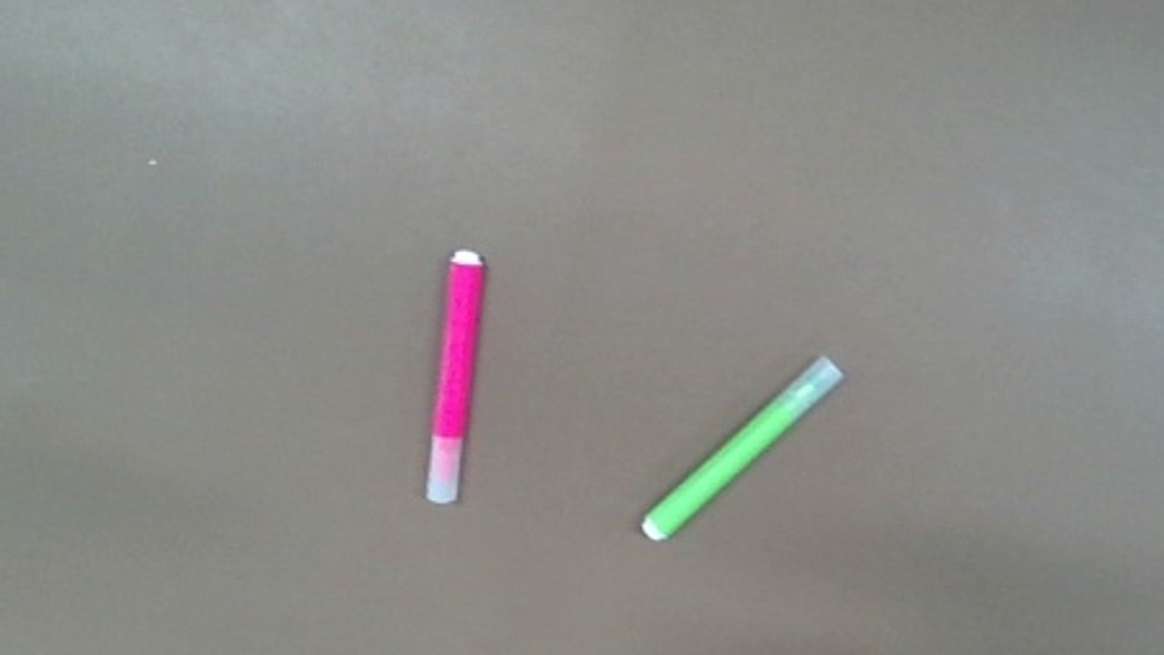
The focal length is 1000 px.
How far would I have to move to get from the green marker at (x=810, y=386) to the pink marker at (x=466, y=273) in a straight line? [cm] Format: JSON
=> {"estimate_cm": 18.7}
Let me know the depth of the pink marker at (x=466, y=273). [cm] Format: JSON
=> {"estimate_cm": 51.1}
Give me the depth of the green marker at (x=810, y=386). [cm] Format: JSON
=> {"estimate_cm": 51.7}
